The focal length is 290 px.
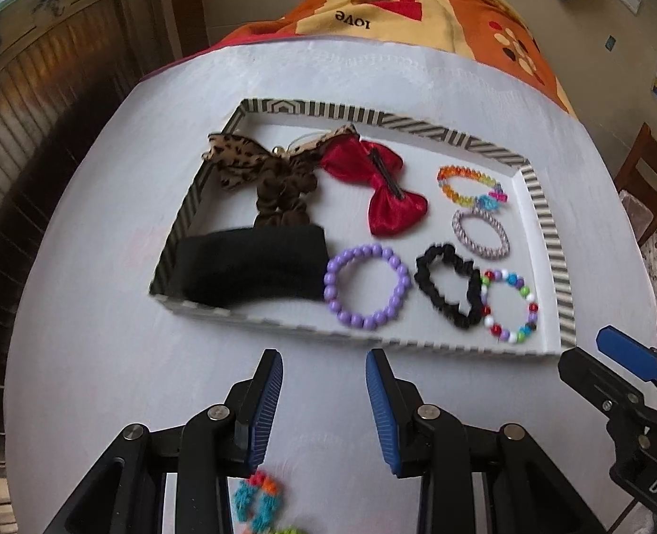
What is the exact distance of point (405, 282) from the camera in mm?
210

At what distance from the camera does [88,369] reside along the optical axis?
0.164m

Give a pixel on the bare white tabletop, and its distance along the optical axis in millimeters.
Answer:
(88, 344), 173 millimeters

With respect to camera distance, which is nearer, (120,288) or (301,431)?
(301,431)

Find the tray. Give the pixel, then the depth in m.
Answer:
[546, 230], 0.231 m

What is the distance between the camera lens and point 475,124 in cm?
29.8

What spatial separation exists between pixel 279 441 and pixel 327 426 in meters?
0.033

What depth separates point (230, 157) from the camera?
20.8cm

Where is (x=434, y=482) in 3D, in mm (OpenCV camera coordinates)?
(24, 47, 48)

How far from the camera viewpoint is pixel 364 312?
206 mm

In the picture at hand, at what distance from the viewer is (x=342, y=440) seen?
0.543ft

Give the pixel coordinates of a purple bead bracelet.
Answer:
(365, 287)

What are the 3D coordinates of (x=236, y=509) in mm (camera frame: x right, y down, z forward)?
(-60, 155, 133)

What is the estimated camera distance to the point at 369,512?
0.142 meters

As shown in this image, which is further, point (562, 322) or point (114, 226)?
point (114, 226)

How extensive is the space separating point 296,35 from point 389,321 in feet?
1.221

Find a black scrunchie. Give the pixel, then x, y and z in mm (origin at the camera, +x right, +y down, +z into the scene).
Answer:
[451,287], at (99, 16, 220)

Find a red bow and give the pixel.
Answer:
(396, 212)

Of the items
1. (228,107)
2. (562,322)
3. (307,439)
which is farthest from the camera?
(228,107)

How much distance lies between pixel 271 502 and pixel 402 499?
89 millimetres

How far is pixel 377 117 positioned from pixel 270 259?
0.191m

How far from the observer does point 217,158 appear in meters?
0.201
